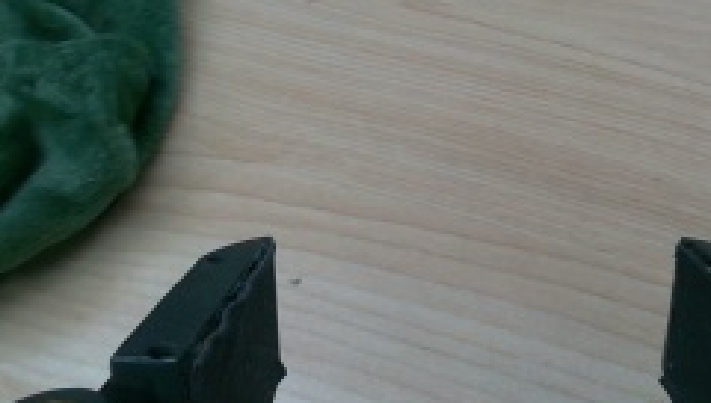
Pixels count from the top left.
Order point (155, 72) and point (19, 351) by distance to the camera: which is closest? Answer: The nearer one is point (19, 351).
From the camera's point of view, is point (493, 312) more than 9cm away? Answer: Yes.
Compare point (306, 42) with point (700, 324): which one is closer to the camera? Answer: Should be point (700, 324).
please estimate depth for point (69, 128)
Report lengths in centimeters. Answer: 18.9cm from the camera.
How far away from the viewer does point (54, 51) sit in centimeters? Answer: It's roughly 20.7cm from the lens.
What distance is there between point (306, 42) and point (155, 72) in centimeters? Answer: ~5.5cm
